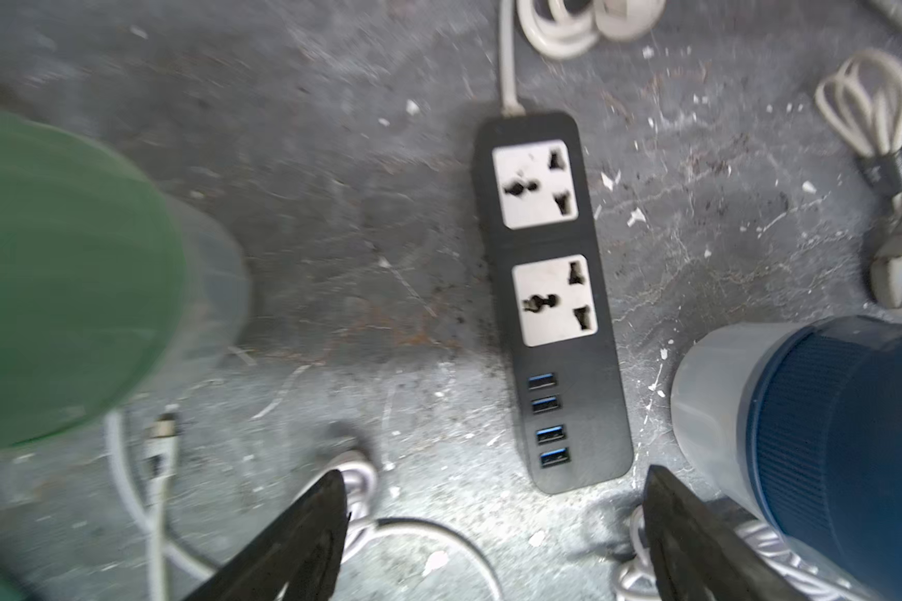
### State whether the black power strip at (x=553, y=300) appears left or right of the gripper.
right

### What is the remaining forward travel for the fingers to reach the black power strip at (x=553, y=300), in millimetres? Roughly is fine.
77

